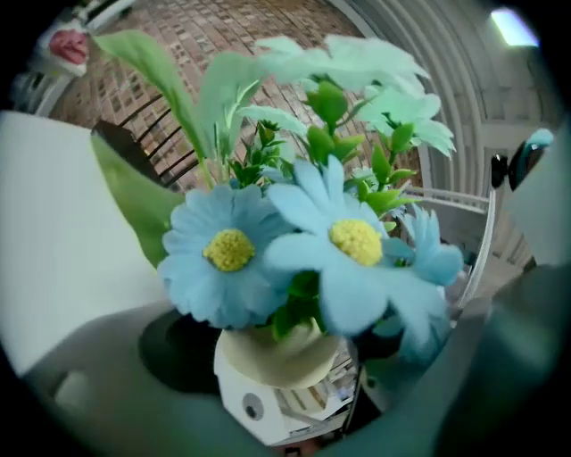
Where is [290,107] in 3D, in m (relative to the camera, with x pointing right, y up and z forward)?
(0.023, 0.493, 0.456)

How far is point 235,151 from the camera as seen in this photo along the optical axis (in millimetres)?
454

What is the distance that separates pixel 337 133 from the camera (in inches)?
21.54

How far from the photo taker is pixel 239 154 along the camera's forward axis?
462 millimetres

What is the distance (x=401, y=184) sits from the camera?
78.3 centimetres

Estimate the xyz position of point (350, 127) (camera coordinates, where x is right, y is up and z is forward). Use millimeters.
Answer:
(331, 500, 556)

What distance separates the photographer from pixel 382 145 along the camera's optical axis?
644mm

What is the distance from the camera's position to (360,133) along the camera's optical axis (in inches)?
22.89

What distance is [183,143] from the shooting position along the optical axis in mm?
383

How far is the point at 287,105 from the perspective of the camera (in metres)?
0.452

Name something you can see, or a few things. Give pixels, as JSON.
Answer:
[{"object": "pot", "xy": [278, 358]}]
